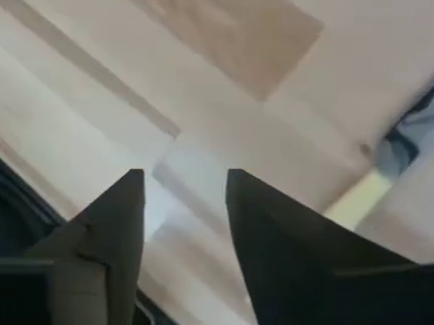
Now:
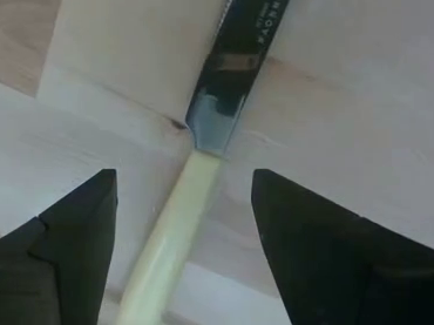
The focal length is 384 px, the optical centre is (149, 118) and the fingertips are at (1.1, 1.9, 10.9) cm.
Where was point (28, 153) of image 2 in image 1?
[241, 139]
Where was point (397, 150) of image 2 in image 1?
out of view
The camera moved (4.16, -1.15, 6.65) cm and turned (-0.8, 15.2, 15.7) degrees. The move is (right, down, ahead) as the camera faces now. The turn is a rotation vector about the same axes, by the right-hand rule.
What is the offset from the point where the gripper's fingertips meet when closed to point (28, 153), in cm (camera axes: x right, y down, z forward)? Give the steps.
Same point in image 1: (241, 139)
Lens distortion: small
Without the rotation = (241, 139) rotated by (0.8, -15.2, -15.7) degrees = (140, 122)
Disparity in x = 140 - 28 = 112 px
Pixels from centre = 140 - 149 = -9 px
Depth = (focal length * move right - pixels from centre * move ahead) / disparity = (384 * 4.16 - (-9) * 6.65) / 112 = (1597.44 - (-59.85)) / 112 = 1657.29 / 112 = 14.8 cm
Right of the camera = (x - centre x) * depth / focal length = (28 - 149) * 14.8 / 384 = -4.7 cm
Down from the camera = (y - centre y) * depth / focal length = (153 - 118) * 14.8 / 384 = 1.3 cm
Offset = (right, down, depth) - fingertips = (-4.7, 1.3, 14.8) - (1.1, 1.9, 10.9) = (-5.8, -0.6, 3.9) cm
Between the fingers? no
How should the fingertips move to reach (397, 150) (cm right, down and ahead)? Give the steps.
Same point in image 1: out of view, so can't triangulate
Estimated depth ≈ 12.0 cm
Right of the camera = (x - centre x) * depth / focal length = (397 - 149) * 12.0 / 384 = 7.8 cm
Down from the camera = (y - centre y) * depth / focal length = (150 - 118) * 12.0 / 384 = 1.0 cm
Offset = (right, down, depth) - fingertips = (7.8, 1.0, 12.0) - (1.1, 1.9, 10.9) = (6.7, -0.9, 1.1) cm
Between the fingers? no
